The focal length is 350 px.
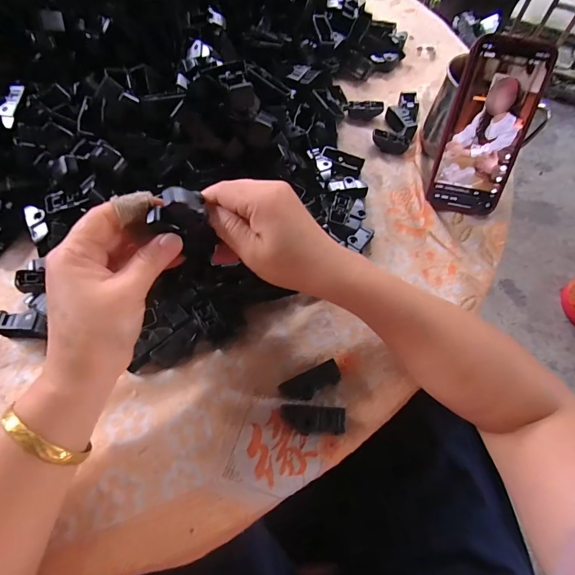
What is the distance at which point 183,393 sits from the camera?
28.5cm

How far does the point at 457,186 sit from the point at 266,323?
0.25m

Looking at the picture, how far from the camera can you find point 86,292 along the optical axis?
208 millimetres

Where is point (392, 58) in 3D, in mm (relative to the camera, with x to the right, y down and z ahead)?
(145, -317, 489)

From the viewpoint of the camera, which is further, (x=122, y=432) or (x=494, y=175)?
(x=494, y=175)

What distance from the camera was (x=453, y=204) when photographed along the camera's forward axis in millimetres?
381

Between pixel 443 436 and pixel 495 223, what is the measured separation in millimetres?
263

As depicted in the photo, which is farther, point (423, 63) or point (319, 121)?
point (423, 63)

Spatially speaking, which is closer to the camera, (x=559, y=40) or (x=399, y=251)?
(x=399, y=251)

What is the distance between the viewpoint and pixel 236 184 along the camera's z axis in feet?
0.80

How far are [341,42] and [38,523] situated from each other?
59.3cm

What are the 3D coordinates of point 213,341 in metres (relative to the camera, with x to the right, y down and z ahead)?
(-0.062, 0.045, 0.296)

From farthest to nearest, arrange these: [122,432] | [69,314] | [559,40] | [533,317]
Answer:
[559,40], [533,317], [122,432], [69,314]

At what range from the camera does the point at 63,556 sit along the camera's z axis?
23.4cm

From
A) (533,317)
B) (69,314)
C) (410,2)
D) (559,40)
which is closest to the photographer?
(69,314)

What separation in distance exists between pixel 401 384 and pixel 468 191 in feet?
0.72

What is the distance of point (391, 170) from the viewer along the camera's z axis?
41.2 centimetres

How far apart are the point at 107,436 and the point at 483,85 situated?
17.44 inches

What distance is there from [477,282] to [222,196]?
0.866 feet

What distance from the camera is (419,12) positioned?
1.857 feet

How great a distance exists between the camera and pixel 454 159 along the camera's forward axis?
361 mm

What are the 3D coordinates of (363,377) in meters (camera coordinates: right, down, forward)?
(0.065, 0.077, 0.301)

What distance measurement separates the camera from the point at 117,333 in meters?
0.21
